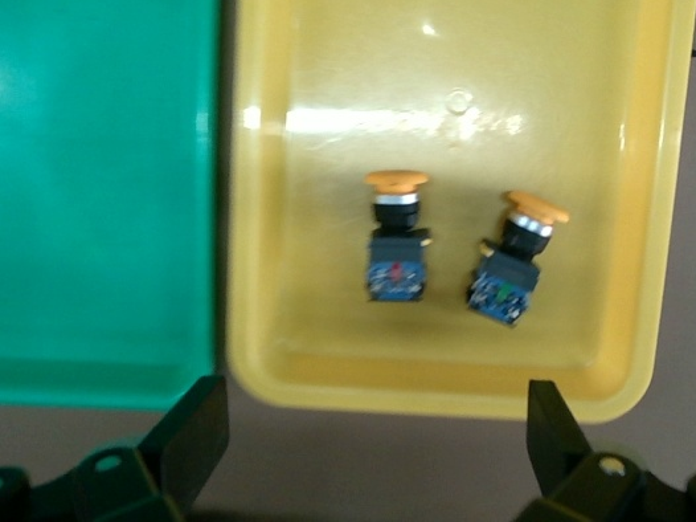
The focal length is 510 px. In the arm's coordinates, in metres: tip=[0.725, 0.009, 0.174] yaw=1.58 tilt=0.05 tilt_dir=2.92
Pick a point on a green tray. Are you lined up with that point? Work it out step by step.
Green tray: at (95, 150)
Spot straight below the gripper: (393, 290)
Error right in the picture ~ -0.189 m
Error up in the picture ~ 0.088 m
Picture right, in the arm's axes = (cos(yaw), sin(yaw)) = (cos(1.58), sin(1.58)) = (-0.009, 1.000)
Picture up, in the arm's axes = (-sin(yaw), cos(yaw)) = (-1.000, -0.009)
Move = error right * picture right + error up * picture up = -0.189 * (-0.009, 1.000) + 0.088 * (-1.000, -0.009) = (-0.086, -0.190) m
Target = tip + move = (0.725, 0.009) + (-0.086, -0.190) = (0.639, -0.181) m
Length of the move = sqrt((-0.086)**2 + (-0.190)**2) = 0.209 m
Lined up (within 0.02 m)? 0.209 >= 0.02, so no
